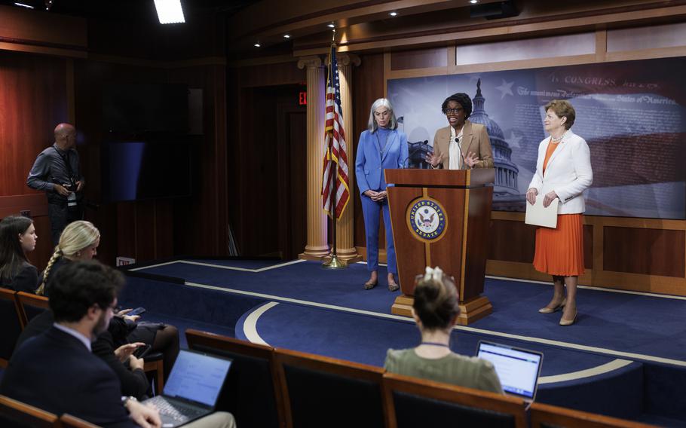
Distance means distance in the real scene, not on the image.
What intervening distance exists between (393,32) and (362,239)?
2216 millimetres

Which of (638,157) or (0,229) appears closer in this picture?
(0,229)

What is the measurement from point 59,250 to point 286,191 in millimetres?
5925

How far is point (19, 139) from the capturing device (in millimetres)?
7789

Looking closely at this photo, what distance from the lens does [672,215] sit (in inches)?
225

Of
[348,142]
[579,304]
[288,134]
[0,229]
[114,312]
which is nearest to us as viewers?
[114,312]

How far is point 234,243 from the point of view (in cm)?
901

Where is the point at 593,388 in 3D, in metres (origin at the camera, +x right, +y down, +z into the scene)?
(1.31, 0.91, 3.65)

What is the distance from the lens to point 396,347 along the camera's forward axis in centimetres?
430

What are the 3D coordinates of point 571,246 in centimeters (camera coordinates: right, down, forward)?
(152, 22, 466)

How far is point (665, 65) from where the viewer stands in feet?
18.5

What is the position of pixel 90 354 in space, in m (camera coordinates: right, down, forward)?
(-0.79, 0.44, 2.20)

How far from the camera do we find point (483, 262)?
4988 mm

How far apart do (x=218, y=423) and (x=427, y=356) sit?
0.85m

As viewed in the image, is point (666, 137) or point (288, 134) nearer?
point (666, 137)

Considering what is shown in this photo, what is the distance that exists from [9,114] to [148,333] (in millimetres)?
5000

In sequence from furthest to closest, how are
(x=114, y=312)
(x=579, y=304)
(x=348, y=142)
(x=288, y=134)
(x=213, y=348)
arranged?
(x=288, y=134), (x=348, y=142), (x=579, y=304), (x=114, y=312), (x=213, y=348)

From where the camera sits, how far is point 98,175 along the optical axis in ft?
27.9

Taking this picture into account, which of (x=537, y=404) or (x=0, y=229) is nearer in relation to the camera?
(x=537, y=404)

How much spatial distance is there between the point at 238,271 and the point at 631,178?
3.71 m

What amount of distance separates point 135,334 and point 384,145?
2.77 meters

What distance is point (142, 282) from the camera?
21.5 feet

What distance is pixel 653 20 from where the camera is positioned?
5.60m
